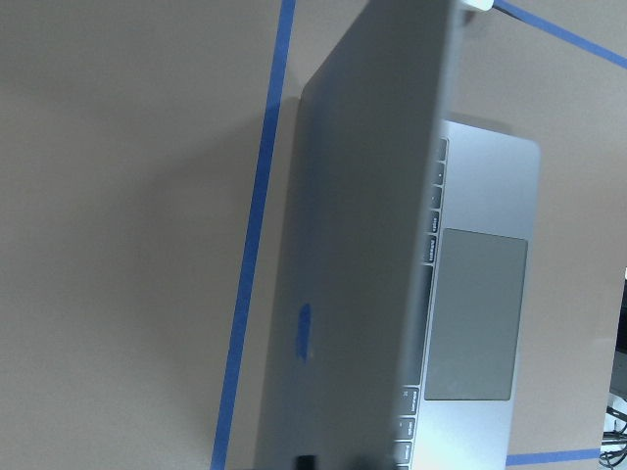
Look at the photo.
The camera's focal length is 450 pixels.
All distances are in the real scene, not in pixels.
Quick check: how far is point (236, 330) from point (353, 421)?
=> 147 mm.
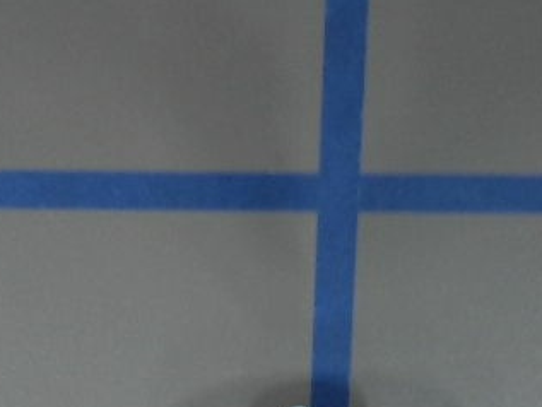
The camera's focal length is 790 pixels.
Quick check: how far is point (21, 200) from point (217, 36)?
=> 62 mm.
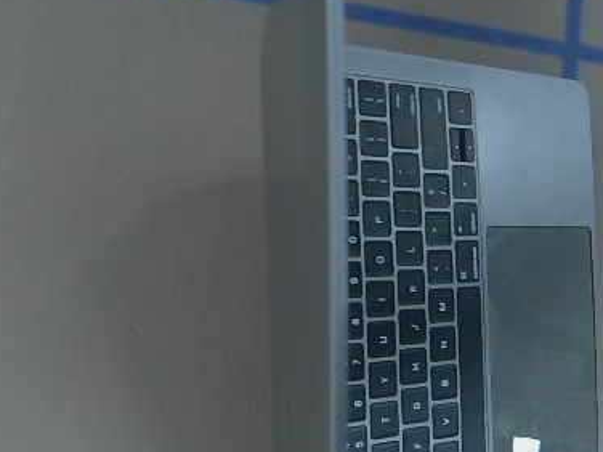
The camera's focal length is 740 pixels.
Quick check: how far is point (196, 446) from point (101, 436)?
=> 51 mm.
